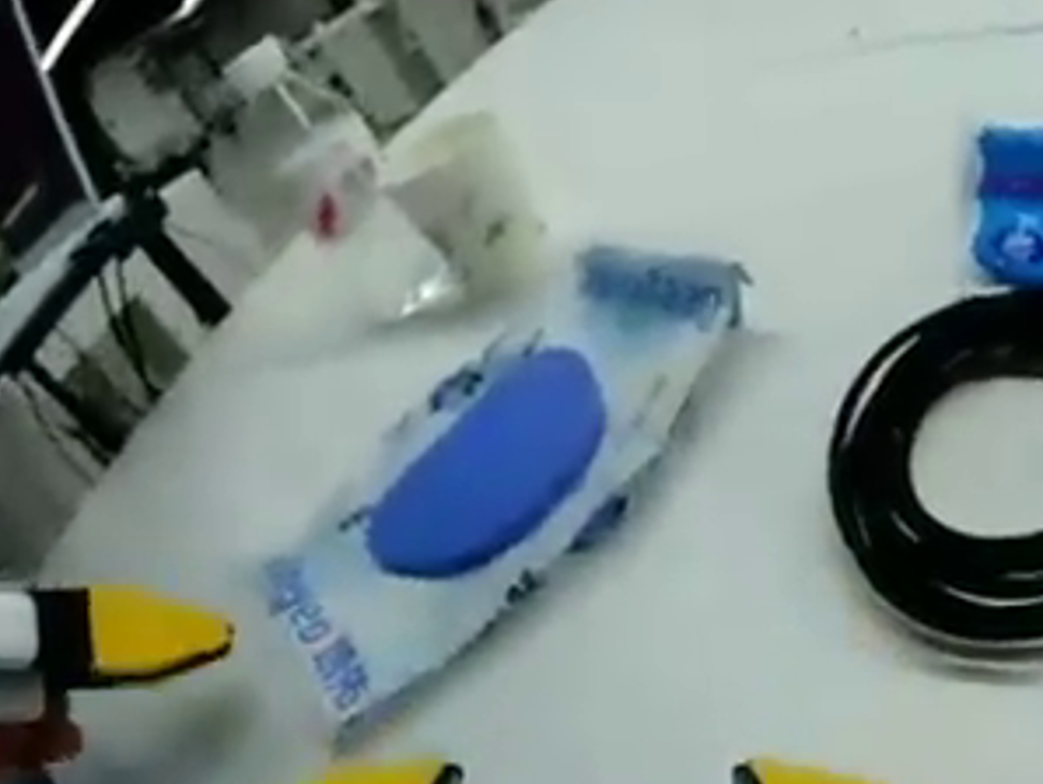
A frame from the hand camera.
I'm wondering whether the paper cup at pixel [460, 187] is less wide than 0.09 m. Answer: yes
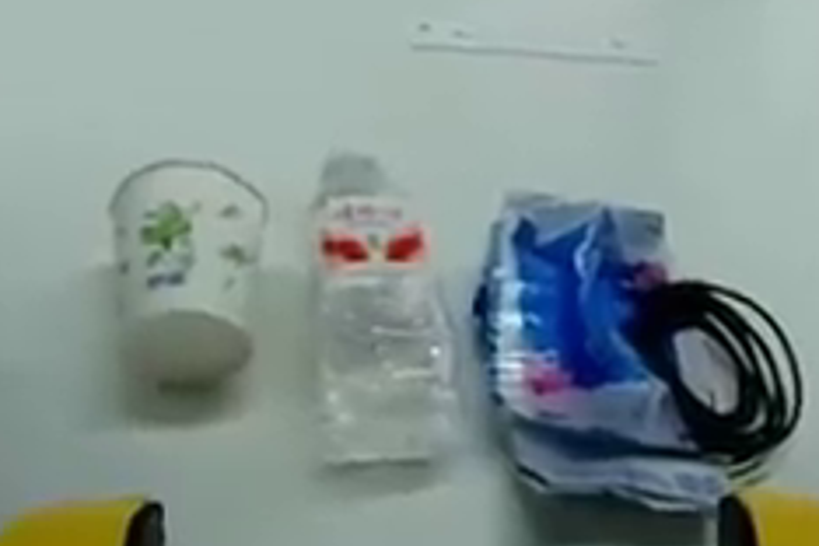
I'm wondering whether the bottle at pixel [383, 323] is less wide than 0.026 m. Answer: no
